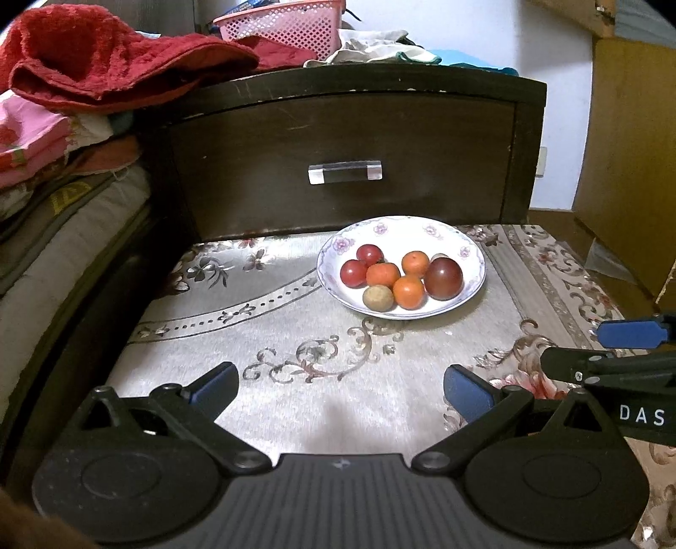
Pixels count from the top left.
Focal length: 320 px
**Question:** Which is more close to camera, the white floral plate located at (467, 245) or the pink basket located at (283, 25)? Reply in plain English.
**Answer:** In the depth comparison of the white floral plate located at (467, 245) and the pink basket located at (283, 25), the closer one is the white floral plate.

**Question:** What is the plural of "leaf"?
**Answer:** Leaves

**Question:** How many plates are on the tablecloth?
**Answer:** There is one plate.

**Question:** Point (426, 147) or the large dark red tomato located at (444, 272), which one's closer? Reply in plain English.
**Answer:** Between the large dark red tomato located at (444, 272) and point (426, 147), the one closer to the camera is the large dark red tomato located at (444, 272).

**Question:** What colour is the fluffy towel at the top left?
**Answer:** Red

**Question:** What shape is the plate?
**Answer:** The plate is round.

